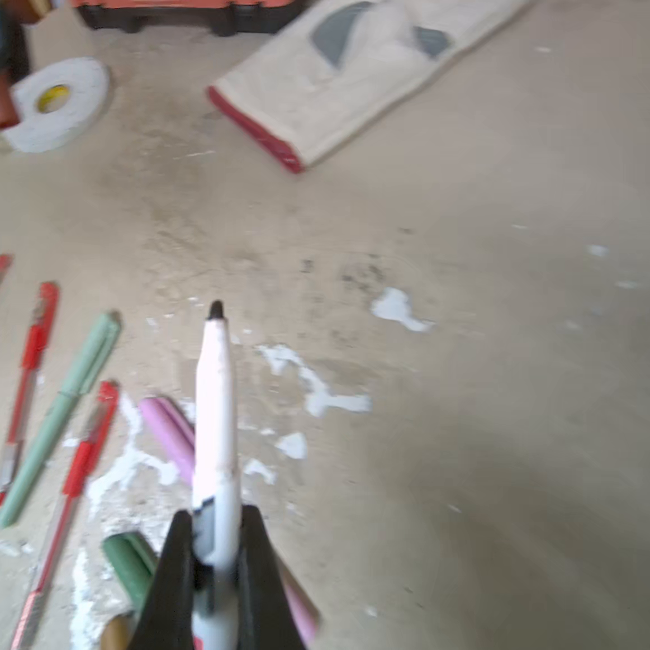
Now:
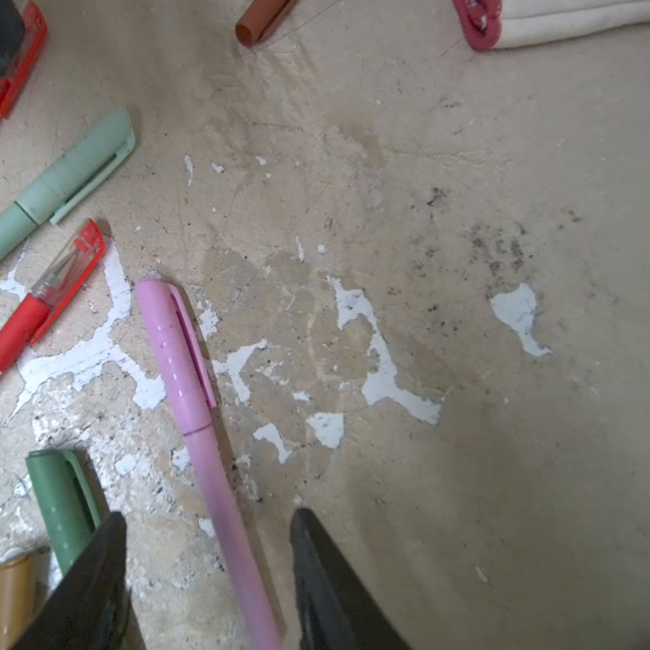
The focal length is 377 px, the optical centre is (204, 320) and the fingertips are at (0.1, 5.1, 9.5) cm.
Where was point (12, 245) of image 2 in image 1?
[63, 417]
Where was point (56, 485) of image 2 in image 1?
[123, 556]
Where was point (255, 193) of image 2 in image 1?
[195, 318]
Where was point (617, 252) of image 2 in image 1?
[448, 237]
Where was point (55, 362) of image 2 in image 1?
[106, 478]
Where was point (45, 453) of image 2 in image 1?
[111, 537]
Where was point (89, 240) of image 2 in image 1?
[105, 393]
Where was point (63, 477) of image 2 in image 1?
[126, 550]
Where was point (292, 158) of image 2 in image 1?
[210, 288]
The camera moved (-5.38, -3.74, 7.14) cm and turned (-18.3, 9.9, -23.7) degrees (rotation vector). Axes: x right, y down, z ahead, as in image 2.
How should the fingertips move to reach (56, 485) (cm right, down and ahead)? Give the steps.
In image 1: (123, 556)
Lens distortion: small
Corrected for the turn = (123, 556) rotated by (18.3, -9.9, 23.7) degrees = (5, 365)
Shift in y = 365 - 485 = -120 px
Pixels from centre = 365 - 320 = 45 px
Depth = (focal length · move down - pixels from centre · move ahead) / shift = (377 · (-3.74) - 45 · 7.14) / (-120) = (-1409.98 - 321.3) / (-120) = -1731.28 / (-120) = 14.4 cm
Right of the camera ≈ -5.7 cm
Down from the camera ≈ 5.9 cm
From the fingertips = (right, down, depth) - fingertips = (-5.7, 5.9, 14.4) - (0.1, 5.1, 9.5) = (-5.8, 0.8, 4.9) cm
Would closing now pinch that exact spot? no
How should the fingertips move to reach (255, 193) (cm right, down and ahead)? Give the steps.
In image 1: (195, 318)
Lens distortion: small
Corrected for the turn = (195, 318) rotated by (18.3, -9.9, 23.7) degrees = (156, 177)
Shift in x = 156 - 255 = -99 px
Pixels from centre = 156 - 204 = -48 px
Depth = (focal length · move right - pixels from centre · move ahead) / shift = (377 · (-5.38) - (-48) · 7.14) / (-99) = (-2028.26 - (-342.72)) / (-99) = -1685.54 / (-99) = 17.0 cm
Right of the camera ≈ 2.3 cm
Down from the camera ≈ -5.4 cm
From the fingertips = (right, down, depth) - fingertips = (2.3, -5.4, 17.0) - (0.1, 5.1, 9.5) = (2.2, -10.5, 7.5) cm
Would closing now pinch that exact spot? no
